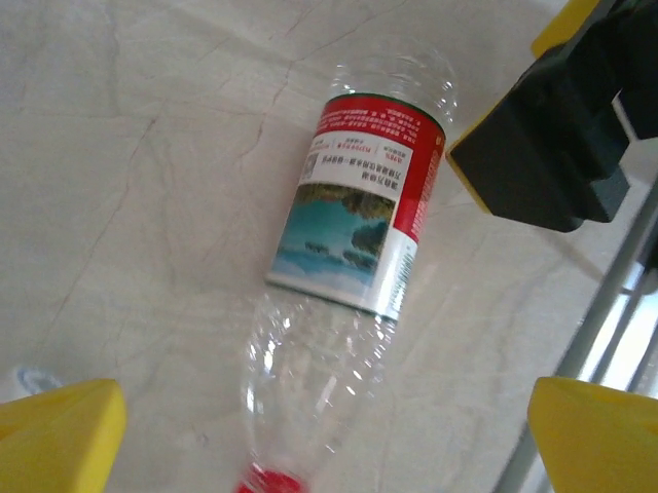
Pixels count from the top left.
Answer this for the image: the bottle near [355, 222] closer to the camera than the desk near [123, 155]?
Yes
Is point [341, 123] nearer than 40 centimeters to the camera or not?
Yes
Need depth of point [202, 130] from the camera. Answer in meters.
Roughly 0.209 meters
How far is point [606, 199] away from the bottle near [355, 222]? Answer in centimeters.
Roughly 9.1 centimeters
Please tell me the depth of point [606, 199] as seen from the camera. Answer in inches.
Roughly 5.6 inches
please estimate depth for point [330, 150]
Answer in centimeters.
Roughly 17.6 centimeters
